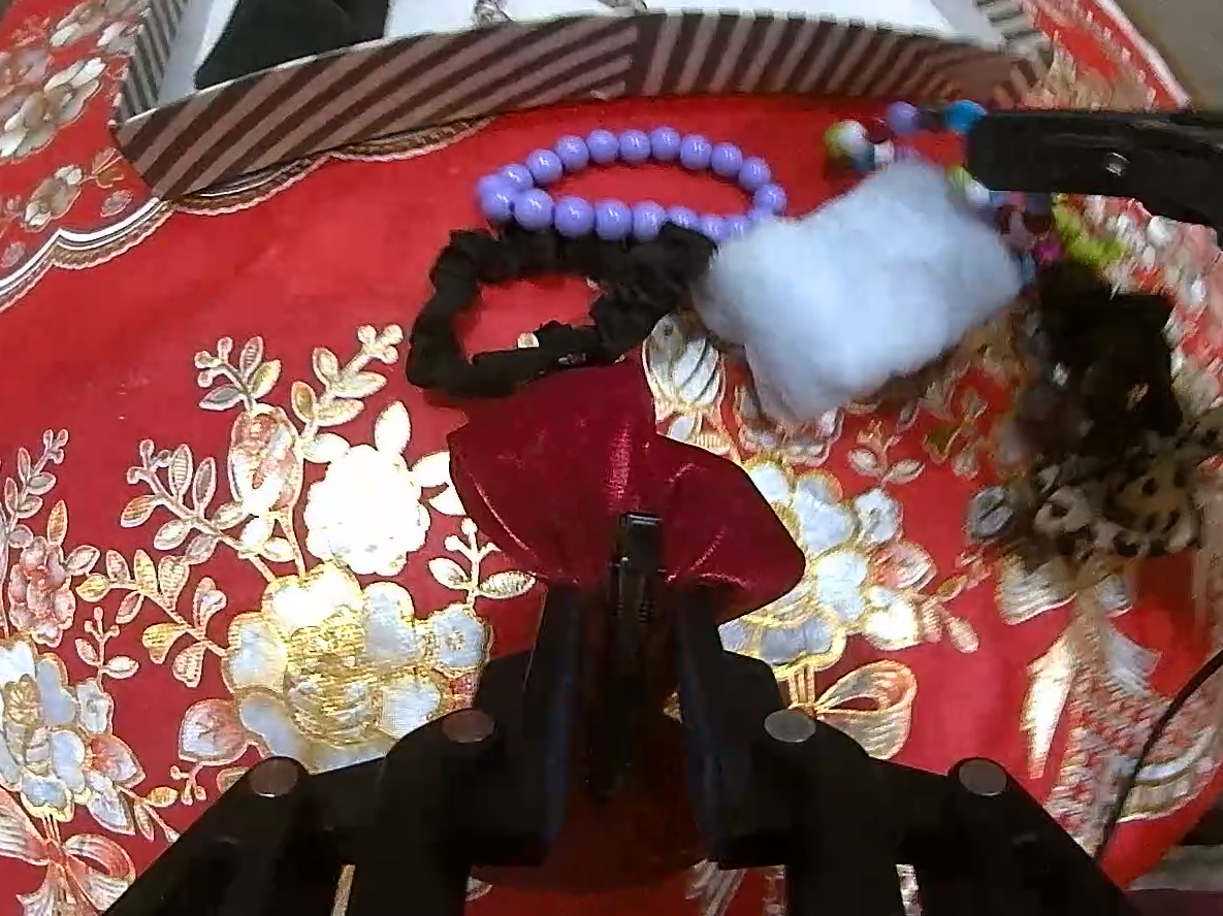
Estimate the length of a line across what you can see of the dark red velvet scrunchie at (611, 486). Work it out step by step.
Real span ≈ 4.2 cm
Edge pixels: (533, 580), (688, 444)
Span in pixels = √((688 - 533)² + (580 - 444)²) = 206 px
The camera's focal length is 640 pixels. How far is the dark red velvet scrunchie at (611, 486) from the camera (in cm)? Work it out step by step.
Depth = focal length · real span / span in pixels = 640 · 4.2 / 206 = 13.0 cm
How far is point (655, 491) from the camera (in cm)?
12.7
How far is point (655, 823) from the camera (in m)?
0.12
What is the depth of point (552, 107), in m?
0.17
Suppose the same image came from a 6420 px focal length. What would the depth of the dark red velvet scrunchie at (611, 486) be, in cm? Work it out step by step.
Depth = focal length · real span / span in pixels = 6420 · 4.2 / 206 = 130.9 cm
